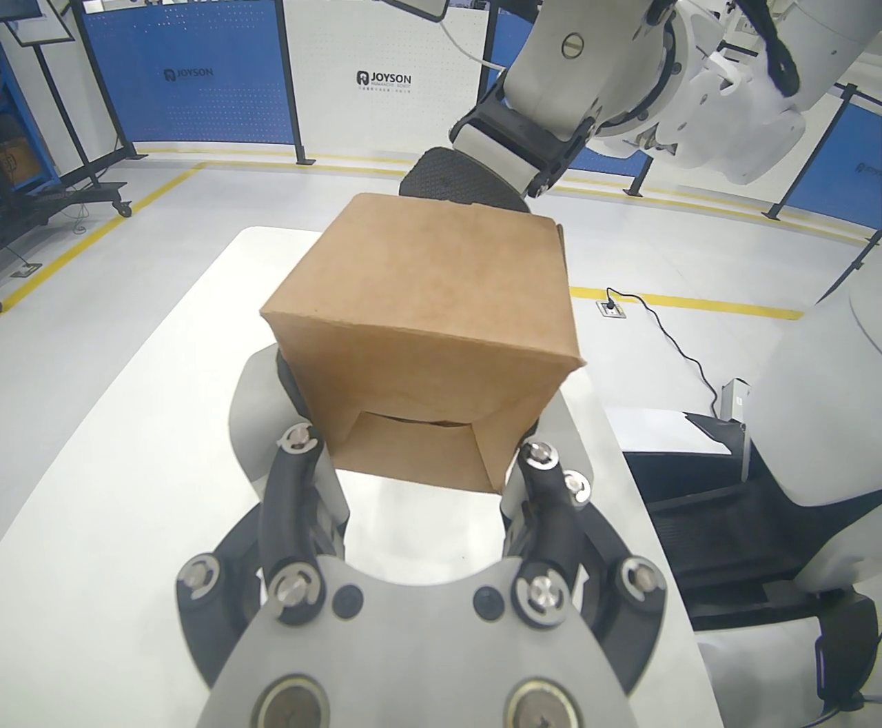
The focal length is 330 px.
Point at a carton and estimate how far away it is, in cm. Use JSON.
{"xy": [426, 304], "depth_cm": 8.7}
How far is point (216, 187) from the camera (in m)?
2.337
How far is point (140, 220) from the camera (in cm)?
192.7
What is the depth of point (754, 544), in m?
0.529
